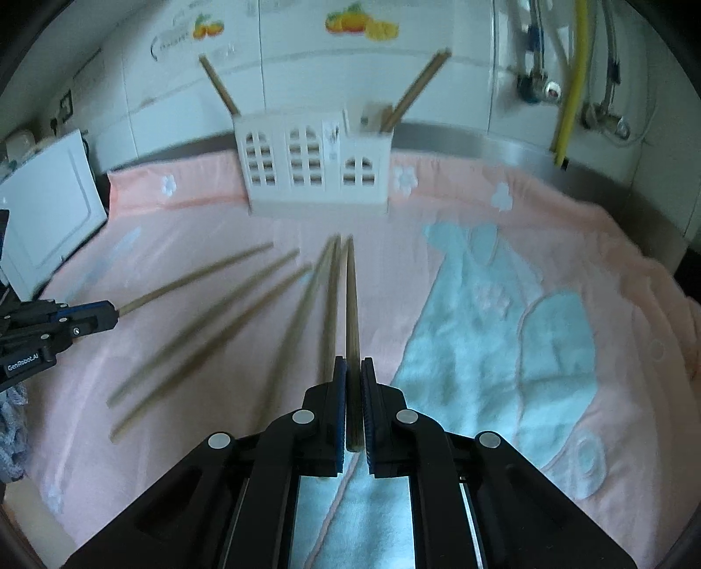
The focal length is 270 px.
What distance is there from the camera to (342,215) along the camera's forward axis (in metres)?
0.328

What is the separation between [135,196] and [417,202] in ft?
1.779

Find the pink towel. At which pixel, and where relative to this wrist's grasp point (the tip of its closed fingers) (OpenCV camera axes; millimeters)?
(435, 216), offset (114, -146, 209)

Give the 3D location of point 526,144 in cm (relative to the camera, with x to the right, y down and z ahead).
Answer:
(26.4, -23.0, 29.0)

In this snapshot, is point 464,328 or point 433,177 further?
point 433,177

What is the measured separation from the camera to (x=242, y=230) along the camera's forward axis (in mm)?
317

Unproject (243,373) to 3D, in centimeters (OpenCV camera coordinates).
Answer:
(-7.5, 5.3, 17.5)

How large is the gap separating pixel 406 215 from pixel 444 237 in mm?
63

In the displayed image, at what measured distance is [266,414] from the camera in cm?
15.3

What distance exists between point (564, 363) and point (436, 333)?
0.386 feet

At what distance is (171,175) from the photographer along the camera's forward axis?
1.242 feet

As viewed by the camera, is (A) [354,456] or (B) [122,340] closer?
(A) [354,456]

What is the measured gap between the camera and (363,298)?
0.747 feet

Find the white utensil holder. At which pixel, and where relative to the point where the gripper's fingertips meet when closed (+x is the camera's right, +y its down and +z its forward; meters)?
(313, 164), offset (-0.043, -0.191, 0.155)

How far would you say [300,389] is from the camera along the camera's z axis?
0.548 ft

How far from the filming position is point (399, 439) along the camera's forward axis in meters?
0.074

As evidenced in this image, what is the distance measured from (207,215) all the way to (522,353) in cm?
43.3

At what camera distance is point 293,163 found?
287mm

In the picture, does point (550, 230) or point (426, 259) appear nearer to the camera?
point (426, 259)
